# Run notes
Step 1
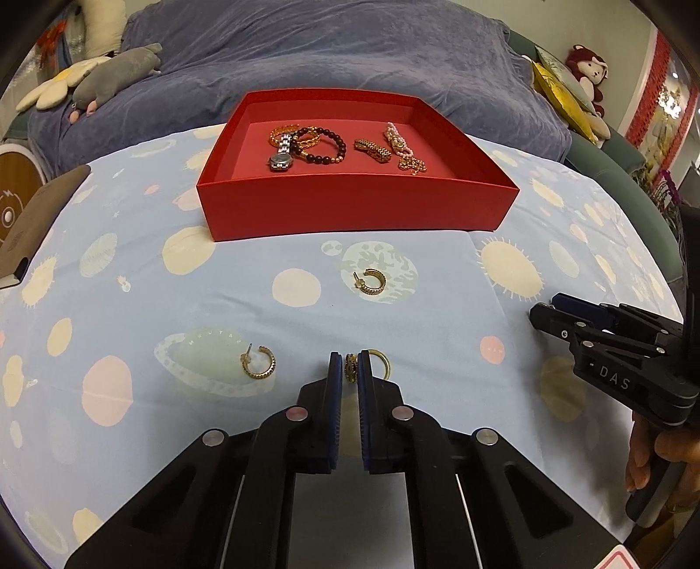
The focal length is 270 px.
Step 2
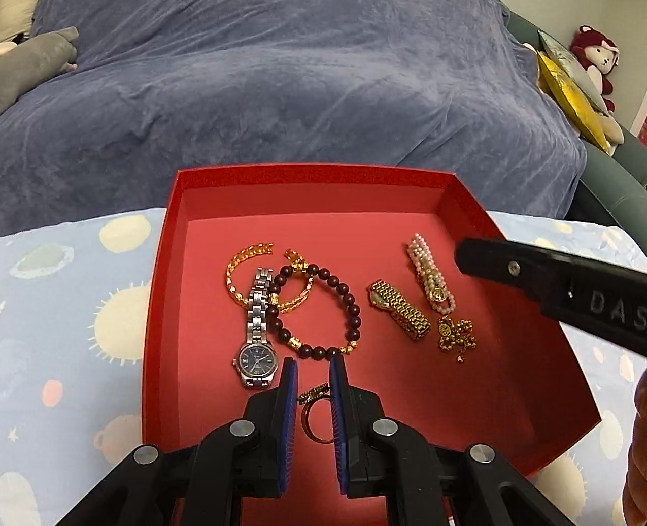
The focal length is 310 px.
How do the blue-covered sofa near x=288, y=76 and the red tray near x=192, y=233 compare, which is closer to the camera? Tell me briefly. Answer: The red tray.
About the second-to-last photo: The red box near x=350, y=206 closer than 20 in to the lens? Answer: Yes
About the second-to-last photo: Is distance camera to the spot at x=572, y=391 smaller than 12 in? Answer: Yes
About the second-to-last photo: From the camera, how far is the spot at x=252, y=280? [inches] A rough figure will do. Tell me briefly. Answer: 6 in or so.
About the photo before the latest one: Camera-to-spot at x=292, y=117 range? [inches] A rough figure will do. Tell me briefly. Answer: Estimated at 12 in.
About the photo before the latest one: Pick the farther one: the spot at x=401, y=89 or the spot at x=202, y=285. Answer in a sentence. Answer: I think the spot at x=401, y=89.
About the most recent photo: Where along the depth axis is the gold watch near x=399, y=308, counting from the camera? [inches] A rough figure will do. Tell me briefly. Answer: About 8 in from the camera.
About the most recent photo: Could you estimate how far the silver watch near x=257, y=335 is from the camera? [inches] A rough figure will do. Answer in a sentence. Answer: The silver watch near x=257, y=335 sits about 7 in away.
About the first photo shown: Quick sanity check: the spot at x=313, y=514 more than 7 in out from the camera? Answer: No
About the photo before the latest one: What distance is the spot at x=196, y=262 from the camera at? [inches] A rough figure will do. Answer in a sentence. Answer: It's roughly 6 in from the lens.
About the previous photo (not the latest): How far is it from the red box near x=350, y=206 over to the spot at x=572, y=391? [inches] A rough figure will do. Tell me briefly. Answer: Roughly 8 in.
